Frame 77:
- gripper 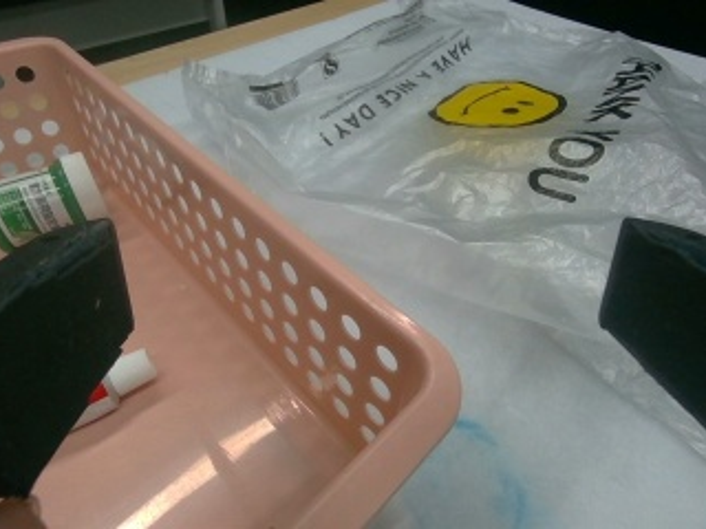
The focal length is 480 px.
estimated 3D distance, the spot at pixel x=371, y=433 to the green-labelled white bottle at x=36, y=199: 20.2 cm
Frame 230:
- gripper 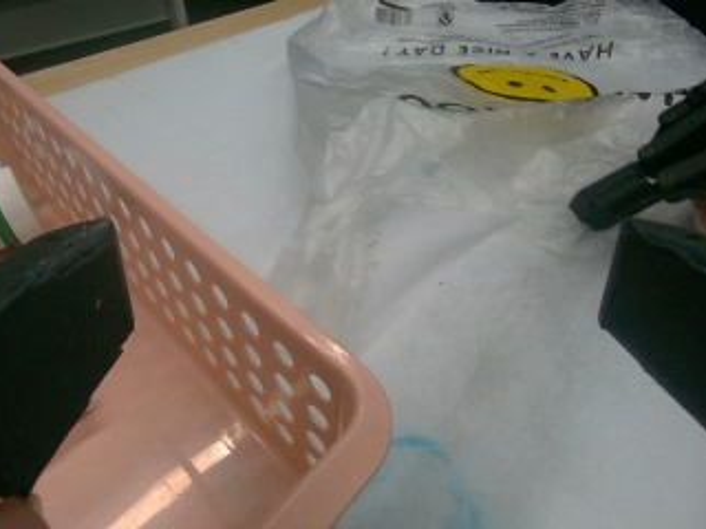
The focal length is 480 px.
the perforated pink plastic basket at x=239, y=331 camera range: 15.1 cm
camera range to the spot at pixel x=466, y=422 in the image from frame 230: 19.9 cm
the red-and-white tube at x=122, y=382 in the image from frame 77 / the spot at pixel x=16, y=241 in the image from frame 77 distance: 11.2 cm
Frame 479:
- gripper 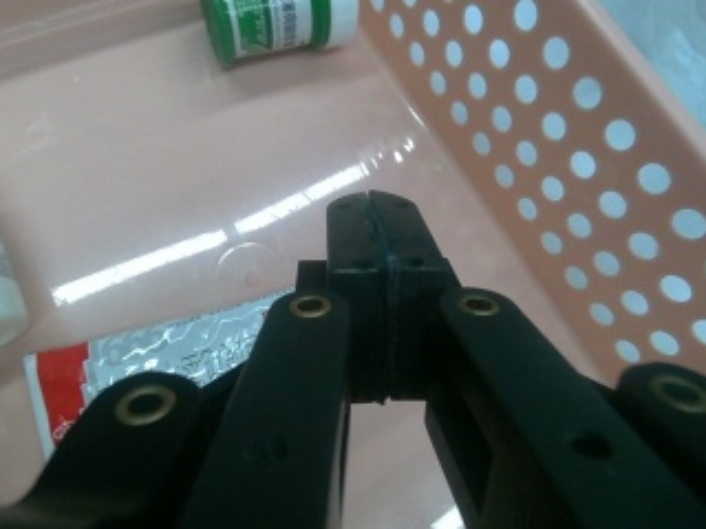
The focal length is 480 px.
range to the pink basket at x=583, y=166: 14.8 cm
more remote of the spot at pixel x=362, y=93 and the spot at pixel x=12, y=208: the spot at pixel x=362, y=93
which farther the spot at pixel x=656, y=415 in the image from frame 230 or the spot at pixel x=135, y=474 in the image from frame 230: the spot at pixel x=656, y=415 in the image from frame 230
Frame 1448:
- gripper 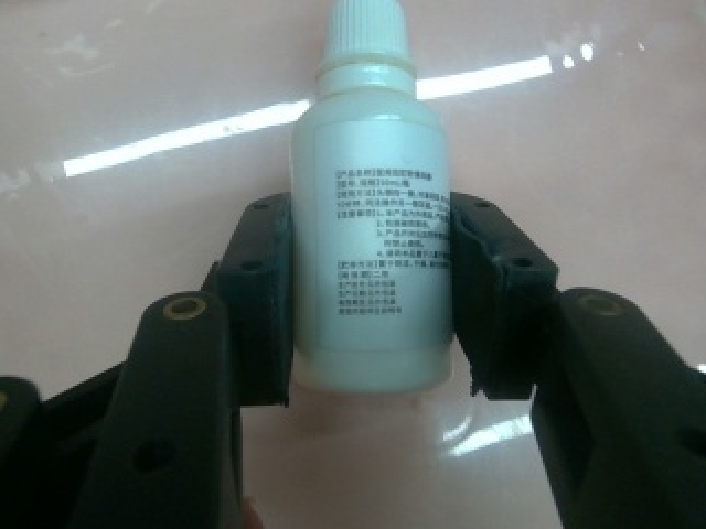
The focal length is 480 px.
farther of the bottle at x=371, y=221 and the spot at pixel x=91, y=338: the spot at pixel x=91, y=338
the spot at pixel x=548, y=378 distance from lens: 7.5 cm
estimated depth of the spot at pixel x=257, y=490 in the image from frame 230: 17.3 cm
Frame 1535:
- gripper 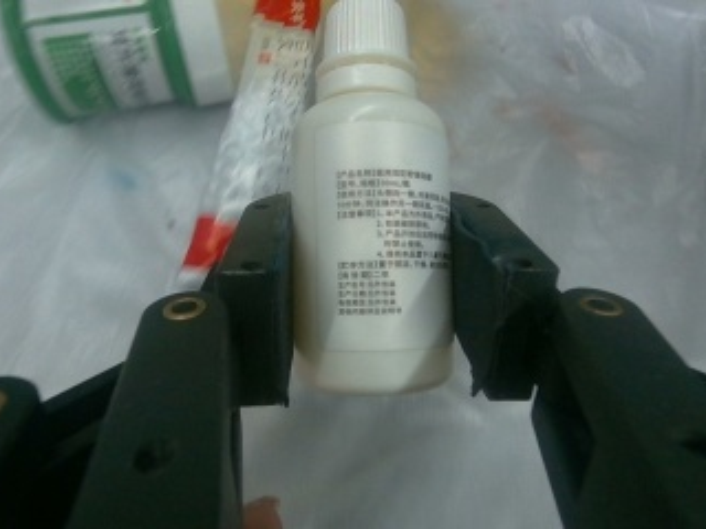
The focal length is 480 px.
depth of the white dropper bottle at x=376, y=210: 9.5 cm
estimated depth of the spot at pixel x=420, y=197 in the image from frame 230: 30.1 cm
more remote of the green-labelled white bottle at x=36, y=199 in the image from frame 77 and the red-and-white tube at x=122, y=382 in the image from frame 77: the green-labelled white bottle
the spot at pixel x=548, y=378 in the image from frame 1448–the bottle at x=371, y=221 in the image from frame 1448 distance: 3.7 cm
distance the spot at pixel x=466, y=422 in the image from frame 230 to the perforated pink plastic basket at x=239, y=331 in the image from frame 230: 10.5 cm
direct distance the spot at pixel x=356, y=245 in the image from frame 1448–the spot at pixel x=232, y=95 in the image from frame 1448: 5.4 cm
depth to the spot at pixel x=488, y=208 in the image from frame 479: 19.5 cm
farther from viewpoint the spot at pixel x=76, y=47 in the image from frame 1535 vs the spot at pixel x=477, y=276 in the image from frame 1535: the spot at pixel x=76, y=47 in the image from frame 1535
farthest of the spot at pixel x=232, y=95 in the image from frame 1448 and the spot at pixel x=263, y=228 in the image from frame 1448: the spot at pixel x=232, y=95 in the image from frame 1448
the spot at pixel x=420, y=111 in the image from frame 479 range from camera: 20.3 cm
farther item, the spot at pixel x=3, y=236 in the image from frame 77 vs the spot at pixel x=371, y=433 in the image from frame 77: the spot at pixel x=3, y=236 in the image from frame 77
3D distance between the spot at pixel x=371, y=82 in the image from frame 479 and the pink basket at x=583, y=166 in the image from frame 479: 9.8 cm
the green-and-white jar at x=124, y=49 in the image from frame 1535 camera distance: 12.9 cm
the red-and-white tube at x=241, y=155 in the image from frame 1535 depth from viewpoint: 14.4 cm
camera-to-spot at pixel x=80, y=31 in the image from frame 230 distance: 148.2 cm
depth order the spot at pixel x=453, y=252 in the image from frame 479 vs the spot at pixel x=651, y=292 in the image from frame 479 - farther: the spot at pixel x=453, y=252 in the image from frame 479
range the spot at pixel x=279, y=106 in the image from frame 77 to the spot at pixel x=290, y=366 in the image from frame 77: 23.4 cm
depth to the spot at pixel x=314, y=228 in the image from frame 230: 27.6 cm
